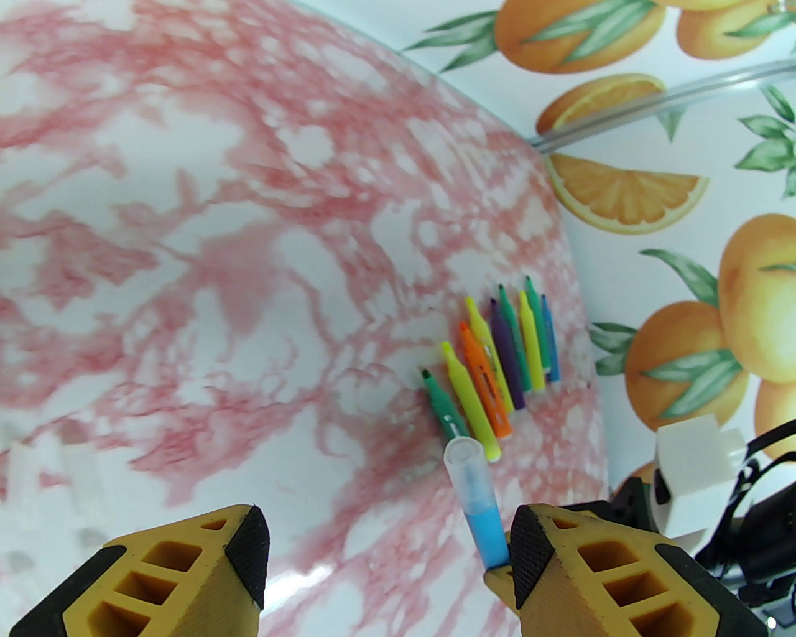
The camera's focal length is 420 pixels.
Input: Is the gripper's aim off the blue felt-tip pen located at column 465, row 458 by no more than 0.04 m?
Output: No
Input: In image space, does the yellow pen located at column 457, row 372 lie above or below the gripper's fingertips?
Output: In the picture, the yellow pen located at column 457, row 372 is above the gripper's fingertips.
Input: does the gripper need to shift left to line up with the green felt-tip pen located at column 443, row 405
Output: No
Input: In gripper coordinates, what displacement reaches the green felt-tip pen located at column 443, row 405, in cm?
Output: It's 5.6 cm right, 11.8 cm down and 18.7 cm forward in the gripper's frame.
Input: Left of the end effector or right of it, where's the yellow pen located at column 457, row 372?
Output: Right.
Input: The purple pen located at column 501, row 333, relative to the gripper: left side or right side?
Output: Going by the photo, right.
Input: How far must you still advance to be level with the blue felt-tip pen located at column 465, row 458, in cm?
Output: 5.1 cm forward.
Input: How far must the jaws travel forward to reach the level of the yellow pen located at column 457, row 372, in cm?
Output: Approximately 21.9 cm.
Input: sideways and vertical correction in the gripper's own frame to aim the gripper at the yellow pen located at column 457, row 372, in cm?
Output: In the end effector's frame, pointing the fingers straight at the yellow pen located at column 457, row 372 calls for a shift of 7.1 cm right and 10.9 cm down.
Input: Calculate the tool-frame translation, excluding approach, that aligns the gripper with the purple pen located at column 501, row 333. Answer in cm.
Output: The in-plane displacement from the gripper axis to the purple pen located at column 501, row 333 amounts to 13.2 cm right and 11.7 cm down.
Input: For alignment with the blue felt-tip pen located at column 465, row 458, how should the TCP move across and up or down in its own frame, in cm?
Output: To line the gripper up with the blue felt-tip pen located at column 465, row 458 in its own frame, it should move 3.7 cm right and 3.5 cm down.
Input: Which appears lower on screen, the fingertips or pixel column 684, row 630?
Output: In the picture, pixel column 684, row 630 appears lower than the fingertips.
